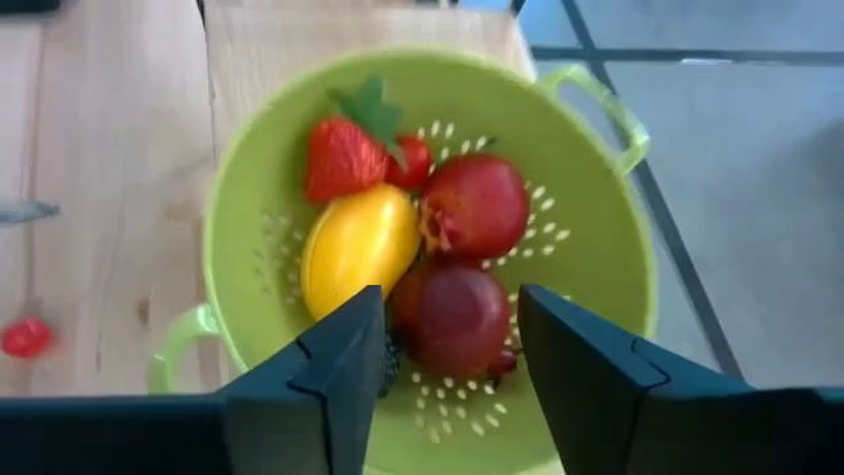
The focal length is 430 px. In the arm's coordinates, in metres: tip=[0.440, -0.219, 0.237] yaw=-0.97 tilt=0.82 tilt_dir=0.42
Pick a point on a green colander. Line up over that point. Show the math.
Green colander: at (579, 198)
Where the gripper would land: (422, 346)
Error right in the picture ≈ 0.064 m
Error up in the picture ≈ 0.062 m
Picture right, in the arm's axes = (cos(yaw), sin(yaw)) = (cos(-0.97), sin(-0.97)) = (0.565, -0.825)
Picture up, in the arm's axes = (-sin(yaw), cos(yaw)) = (0.825, 0.565)
Move = error right × picture right + error up × picture up = 0.064 × (0.565, -0.825) + 0.062 × (0.825, 0.565) = (0.087, -0.018) m
New position = tip + move = (0.440, -0.219) + (0.087, -0.018) = (0.527, -0.237) m
Length of the move = √(0.087² + (-0.018)²) = 0.089 m
Lined up before moving (within 0.02 m)? 0.089 ≥ 0.02, so no
